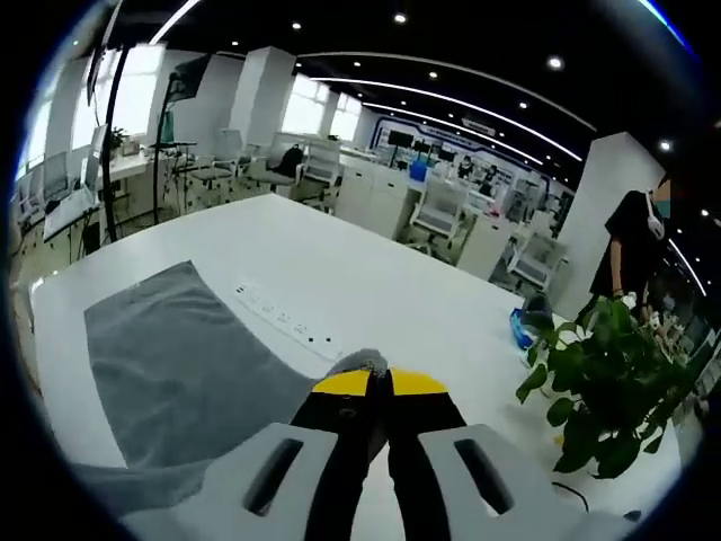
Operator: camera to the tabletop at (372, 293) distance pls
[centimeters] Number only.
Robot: 60.4
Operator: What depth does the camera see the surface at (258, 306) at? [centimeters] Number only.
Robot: 44.9
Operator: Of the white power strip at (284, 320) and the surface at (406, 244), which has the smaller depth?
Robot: white power strip at (284, 320)
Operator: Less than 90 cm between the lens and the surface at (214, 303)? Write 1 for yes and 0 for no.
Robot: 1
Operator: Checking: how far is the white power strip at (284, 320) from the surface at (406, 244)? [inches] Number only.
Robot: 104.0
